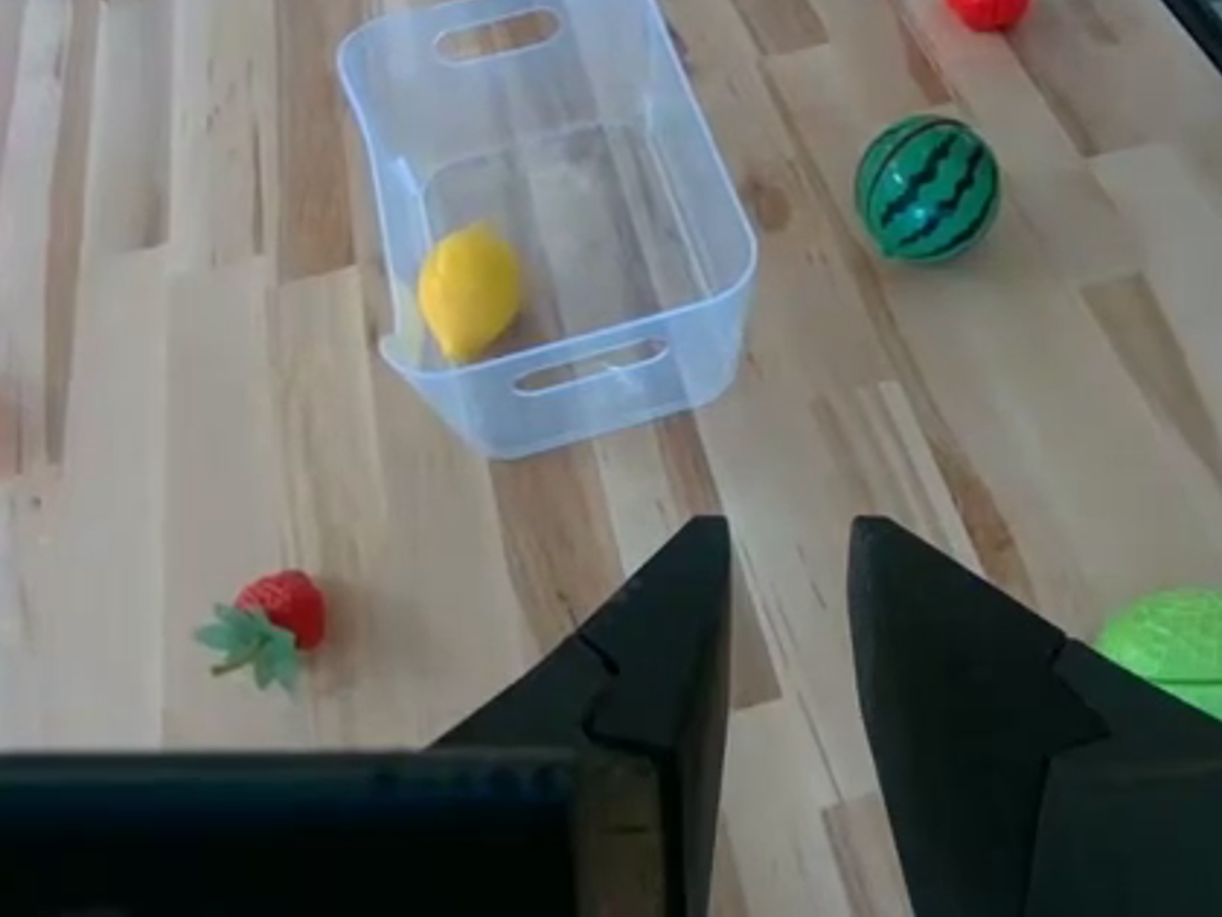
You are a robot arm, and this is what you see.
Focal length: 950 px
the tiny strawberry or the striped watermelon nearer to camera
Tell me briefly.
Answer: Closer: the tiny strawberry
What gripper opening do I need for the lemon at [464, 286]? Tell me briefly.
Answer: Around 4.4 centimeters, I'd say.
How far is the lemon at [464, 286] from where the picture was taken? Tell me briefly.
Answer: Close to 39.1 centimeters.
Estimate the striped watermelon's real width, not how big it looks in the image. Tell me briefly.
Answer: 5.9 centimeters
